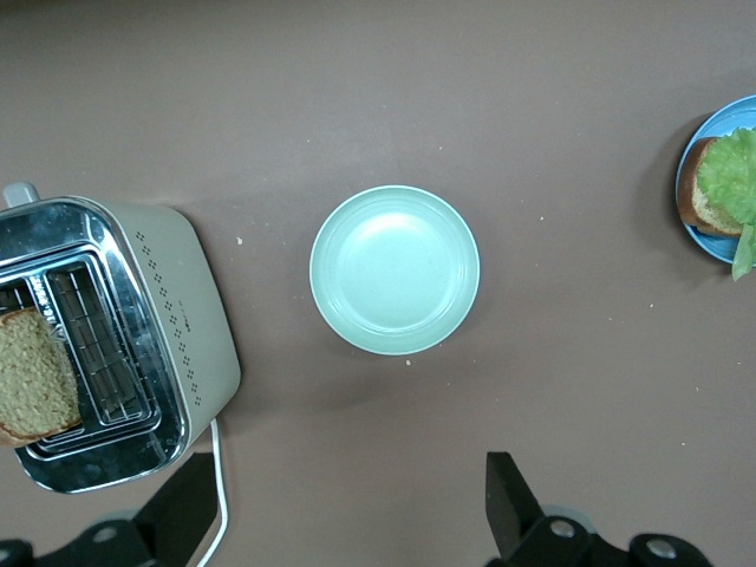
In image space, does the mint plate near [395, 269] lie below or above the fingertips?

Above

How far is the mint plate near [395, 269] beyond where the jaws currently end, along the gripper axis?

Approx. 39.4 cm

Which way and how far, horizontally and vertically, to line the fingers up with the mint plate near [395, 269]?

2.6 cm to the right and 5.0 cm up

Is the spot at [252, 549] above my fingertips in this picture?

No

